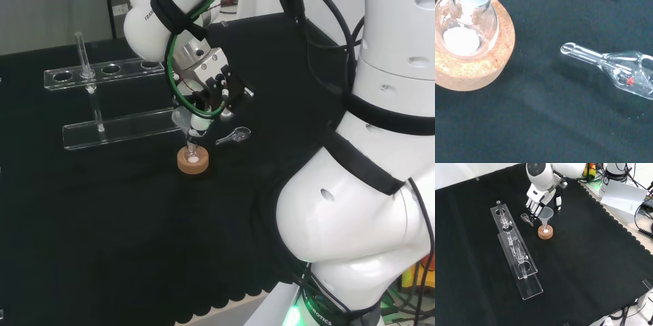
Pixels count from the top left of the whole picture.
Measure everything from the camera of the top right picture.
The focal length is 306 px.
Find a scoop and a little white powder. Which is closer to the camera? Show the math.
Scoop: at (621, 70), depth ~ 27.1 cm
Little white powder: at (463, 38), depth ~ 22.4 cm
Comparison: 22.4 < 27.1
Closer to the camera: little white powder
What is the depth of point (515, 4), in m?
0.285
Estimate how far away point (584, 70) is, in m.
0.281
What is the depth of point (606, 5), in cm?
31.2
